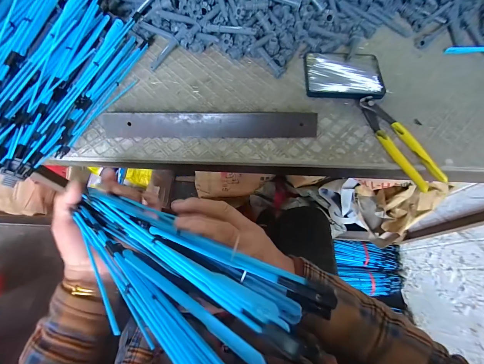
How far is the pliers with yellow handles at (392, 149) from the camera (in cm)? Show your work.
Opposite edges: (368, 97), (441, 181)
Real size ≈ 16.8 cm
Size in the image = √((441 - 368)² + (181 - 97)²) = 111 px
Focal length ≈ 230 px
Depth = focal length · real size / size in the image = 230 · 16.8 / 111 = 34.8 cm
